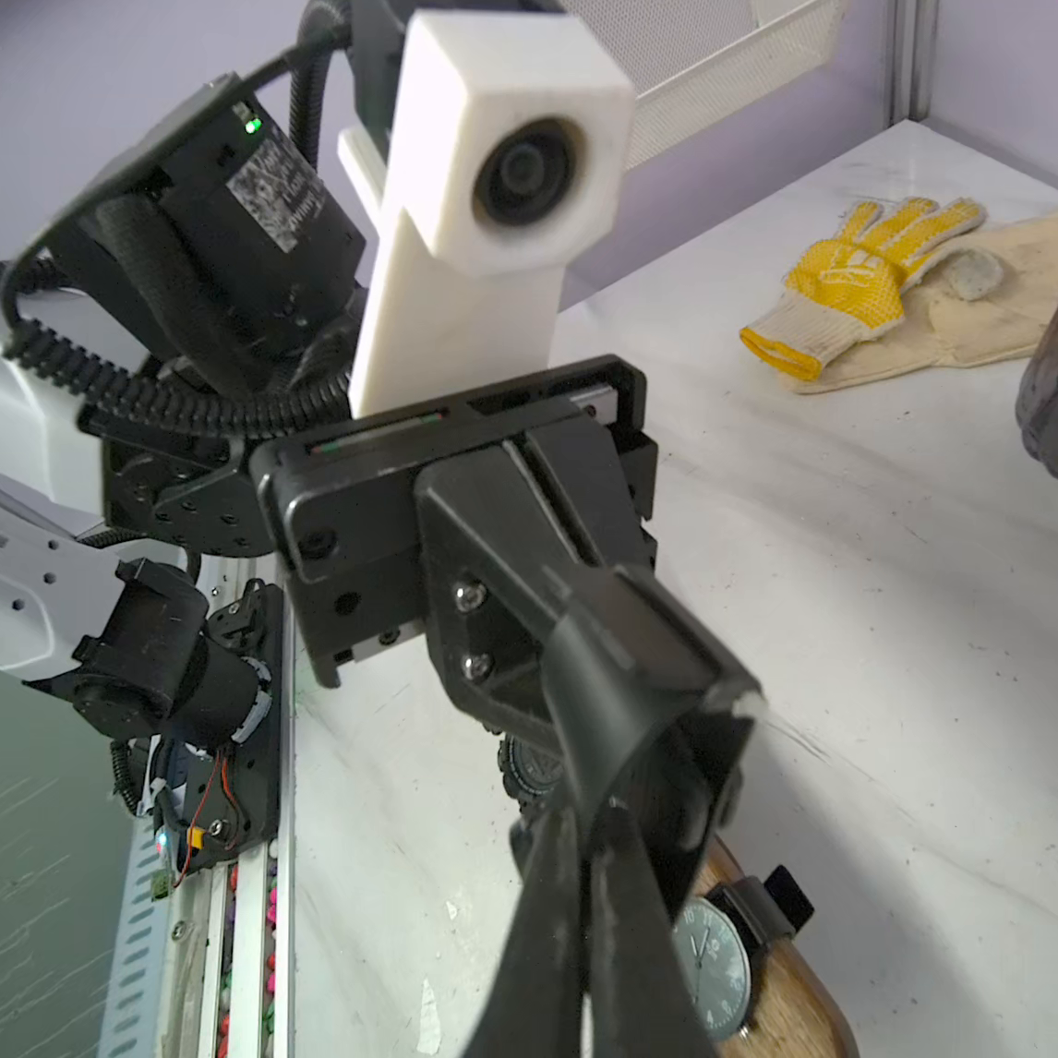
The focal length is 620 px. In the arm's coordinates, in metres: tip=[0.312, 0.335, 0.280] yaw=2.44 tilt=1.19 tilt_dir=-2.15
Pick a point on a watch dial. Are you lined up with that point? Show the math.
Watch dial: at (711, 952)
Going straight down, the gripper lands at: (719, 968)
Gap right in the picture ≈ -0.002 m
Gap up in the picture ≈ 0.004 m
Picture right, in the arm's axes = (cos(yaw), sin(yaw)) = (cos(2.44), sin(2.44)) = (-0.764, 0.645)
Picture up, in the arm's axes = (-sin(yaw), cos(yaw)) = (-0.645, -0.764)
Move = gap right * picture right + gap up * picture up = -0.002 * (-0.764, 0.645) + 0.004 * (-0.645, -0.764) = (-0.001, -0.004) m
Goal = tip + move = (0.312, 0.335) + (-0.001, -0.004) = (0.311, 0.331) m
Length of the move = sqrt((-0.001)^2 + (-0.004)^2) = 0.004 m
Lined up (within 0.02 m)? 0.004 < 0.02, so yes
